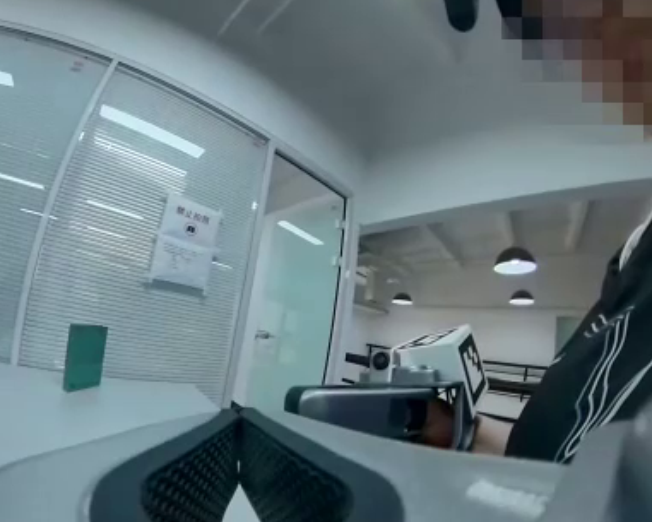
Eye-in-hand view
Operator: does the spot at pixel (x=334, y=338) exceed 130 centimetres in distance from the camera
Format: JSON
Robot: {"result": true}
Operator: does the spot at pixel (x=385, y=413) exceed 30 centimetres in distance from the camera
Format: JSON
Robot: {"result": false}
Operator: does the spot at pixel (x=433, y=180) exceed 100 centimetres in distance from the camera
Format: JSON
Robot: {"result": true}
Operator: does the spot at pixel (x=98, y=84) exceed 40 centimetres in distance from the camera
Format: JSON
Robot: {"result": true}
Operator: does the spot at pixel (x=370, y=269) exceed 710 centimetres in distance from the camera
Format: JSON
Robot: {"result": false}
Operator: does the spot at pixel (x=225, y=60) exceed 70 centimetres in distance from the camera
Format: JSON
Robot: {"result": true}
